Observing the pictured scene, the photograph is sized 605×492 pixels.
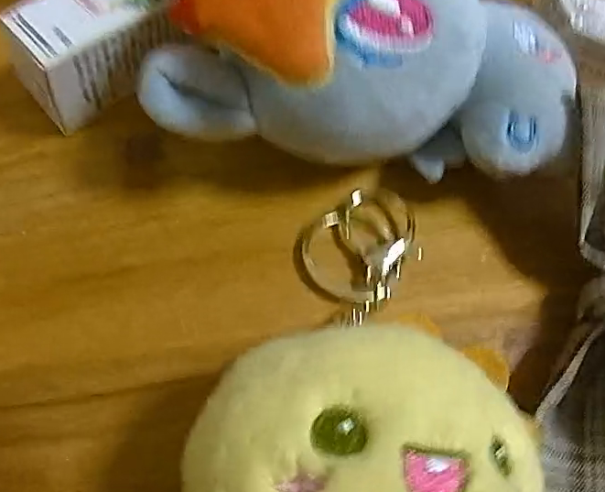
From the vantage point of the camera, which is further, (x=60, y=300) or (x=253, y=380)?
(x=60, y=300)

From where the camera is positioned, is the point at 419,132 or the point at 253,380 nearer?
the point at 253,380

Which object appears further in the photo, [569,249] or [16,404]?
[569,249]

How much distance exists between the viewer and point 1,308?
144 millimetres

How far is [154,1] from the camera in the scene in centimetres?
16.1

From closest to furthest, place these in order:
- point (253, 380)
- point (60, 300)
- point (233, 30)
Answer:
point (253, 380)
point (233, 30)
point (60, 300)

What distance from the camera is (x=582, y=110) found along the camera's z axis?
147mm

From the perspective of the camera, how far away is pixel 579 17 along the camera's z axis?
0.613 ft

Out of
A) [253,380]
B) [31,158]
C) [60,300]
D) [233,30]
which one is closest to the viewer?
[253,380]

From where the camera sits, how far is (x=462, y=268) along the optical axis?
0.558ft

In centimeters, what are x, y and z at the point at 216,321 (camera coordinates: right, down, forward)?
(-2.3, 2.0, 15.1)

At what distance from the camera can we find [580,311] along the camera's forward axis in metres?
0.157

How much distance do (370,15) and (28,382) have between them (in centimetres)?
12.9

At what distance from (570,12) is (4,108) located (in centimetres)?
20.8

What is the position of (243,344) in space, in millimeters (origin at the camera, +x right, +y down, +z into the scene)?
(-16, 26, 149)

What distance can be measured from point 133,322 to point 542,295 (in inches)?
4.95

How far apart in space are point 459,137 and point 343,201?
0.041m

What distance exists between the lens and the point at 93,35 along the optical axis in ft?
0.497

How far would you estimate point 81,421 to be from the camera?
0.133m

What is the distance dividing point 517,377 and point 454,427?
2.92 inches

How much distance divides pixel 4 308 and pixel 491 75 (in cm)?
15.2

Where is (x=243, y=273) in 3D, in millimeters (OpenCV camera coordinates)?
(-17, 8, 158)

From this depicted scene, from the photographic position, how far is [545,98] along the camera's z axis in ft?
0.488
